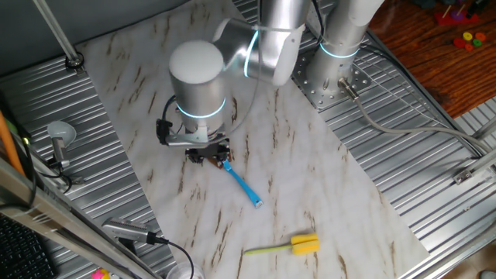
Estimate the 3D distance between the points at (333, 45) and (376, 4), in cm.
17.1
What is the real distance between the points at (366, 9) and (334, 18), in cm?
9.9
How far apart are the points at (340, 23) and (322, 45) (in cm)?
11.8
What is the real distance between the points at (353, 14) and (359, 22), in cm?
4.6
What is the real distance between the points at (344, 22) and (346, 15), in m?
0.021
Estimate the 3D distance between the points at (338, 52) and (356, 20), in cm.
13.1
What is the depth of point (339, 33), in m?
1.006
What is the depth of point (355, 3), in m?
0.887
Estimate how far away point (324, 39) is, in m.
1.070
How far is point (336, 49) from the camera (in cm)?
105.8
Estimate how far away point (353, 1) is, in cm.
88.5
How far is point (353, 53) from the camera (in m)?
1.082
